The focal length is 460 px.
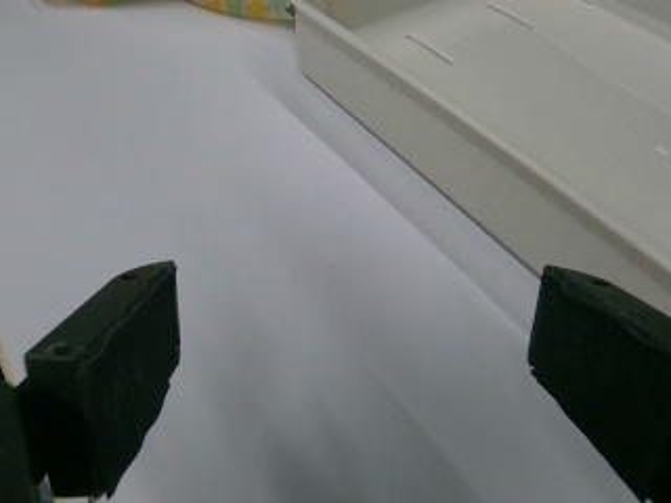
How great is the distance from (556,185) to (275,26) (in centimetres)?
18.7

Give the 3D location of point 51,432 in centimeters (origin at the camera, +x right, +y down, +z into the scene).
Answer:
(-3.9, 2.5, 6.0)

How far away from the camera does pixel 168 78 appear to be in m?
0.224

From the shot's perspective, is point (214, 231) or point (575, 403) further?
point (214, 231)

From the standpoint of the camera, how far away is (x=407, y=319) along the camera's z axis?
0.495 ft

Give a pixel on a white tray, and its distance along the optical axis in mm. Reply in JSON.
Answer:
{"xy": [433, 135], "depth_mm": 174}

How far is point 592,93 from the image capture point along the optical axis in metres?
0.229

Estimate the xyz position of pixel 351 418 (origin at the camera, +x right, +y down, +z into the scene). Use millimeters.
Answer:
(4, 48, 131)

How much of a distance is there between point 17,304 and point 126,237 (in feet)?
0.136

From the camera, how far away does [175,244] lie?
16.4 centimetres

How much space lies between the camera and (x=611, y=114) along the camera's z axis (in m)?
0.221

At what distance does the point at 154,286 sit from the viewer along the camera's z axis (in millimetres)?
79

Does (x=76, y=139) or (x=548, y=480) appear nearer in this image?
(x=548, y=480)

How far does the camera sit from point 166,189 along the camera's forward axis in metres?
0.180

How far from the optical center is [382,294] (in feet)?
0.512

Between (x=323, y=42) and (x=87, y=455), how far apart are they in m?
0.185

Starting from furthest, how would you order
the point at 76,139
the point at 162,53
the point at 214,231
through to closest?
the point at 162,53 → the point at 76,139 → the point at 214,231

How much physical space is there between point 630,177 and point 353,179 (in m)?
0.116
